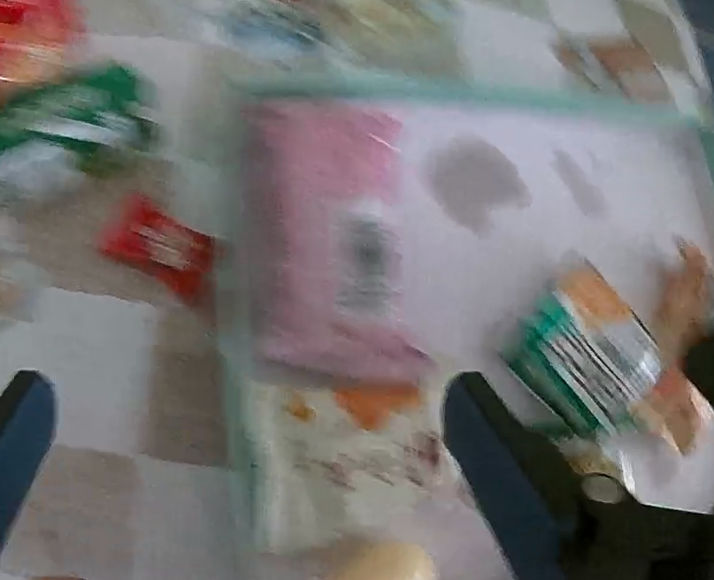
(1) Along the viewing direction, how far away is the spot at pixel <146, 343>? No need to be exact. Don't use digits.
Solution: Twenty centimetres
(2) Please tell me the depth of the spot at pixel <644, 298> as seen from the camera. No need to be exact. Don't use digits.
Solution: Twenty-seven centimetres
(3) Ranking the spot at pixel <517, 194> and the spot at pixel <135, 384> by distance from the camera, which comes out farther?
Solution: The spot at pixel <517, 194>
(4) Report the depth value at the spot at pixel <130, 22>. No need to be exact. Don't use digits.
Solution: Twenty-two centimetres
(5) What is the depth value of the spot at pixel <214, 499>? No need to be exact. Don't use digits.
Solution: Twenty centimetres
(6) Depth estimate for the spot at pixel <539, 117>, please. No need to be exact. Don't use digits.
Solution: Twenty-six centimetres
